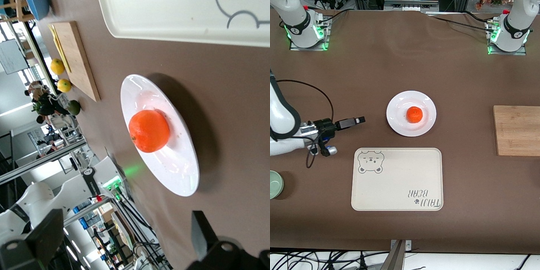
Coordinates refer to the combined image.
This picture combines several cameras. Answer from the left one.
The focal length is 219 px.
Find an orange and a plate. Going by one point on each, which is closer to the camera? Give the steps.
Orange: at (149, 130), depth ~ 34.4 cm
Plate: at (179, 166), depth ~ 37.9 cm
Compare the depths: 34.4 < 37.9
Closer to the camera: orange
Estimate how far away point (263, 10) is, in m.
0.16
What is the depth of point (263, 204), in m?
0.26
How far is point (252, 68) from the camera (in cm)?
19.2
